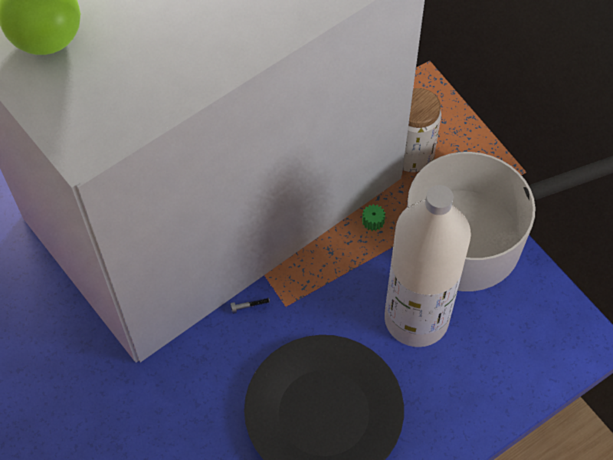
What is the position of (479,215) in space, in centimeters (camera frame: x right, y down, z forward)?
(24.7, -2.0, 153.2)

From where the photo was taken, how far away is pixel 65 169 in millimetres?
1061

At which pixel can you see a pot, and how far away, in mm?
(494, 207), 1539 mm

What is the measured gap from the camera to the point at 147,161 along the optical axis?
3.606ft

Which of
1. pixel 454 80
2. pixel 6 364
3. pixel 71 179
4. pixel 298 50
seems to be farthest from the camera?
pixel 454 80

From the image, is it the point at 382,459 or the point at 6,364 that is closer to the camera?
the point at 382,459

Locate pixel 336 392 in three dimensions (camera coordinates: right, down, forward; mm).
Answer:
(40, 212, 1401)

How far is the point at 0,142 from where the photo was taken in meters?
1.280

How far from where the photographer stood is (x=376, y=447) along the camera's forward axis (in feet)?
4.439

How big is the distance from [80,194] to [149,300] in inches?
11.13

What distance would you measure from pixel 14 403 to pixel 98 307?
0.164 m

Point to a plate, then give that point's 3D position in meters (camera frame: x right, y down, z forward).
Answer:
(324, 402), at (0.023, 0.225, 1.393)

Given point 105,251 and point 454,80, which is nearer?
point 105,251

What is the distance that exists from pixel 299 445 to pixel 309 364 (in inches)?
4.32

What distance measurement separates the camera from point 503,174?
4.876 feet

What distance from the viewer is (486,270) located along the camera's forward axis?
1424mm

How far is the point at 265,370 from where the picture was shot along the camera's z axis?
140.2 centimetres

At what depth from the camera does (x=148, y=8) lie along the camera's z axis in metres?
1.167

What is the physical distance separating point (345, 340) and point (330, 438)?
0.133 meters
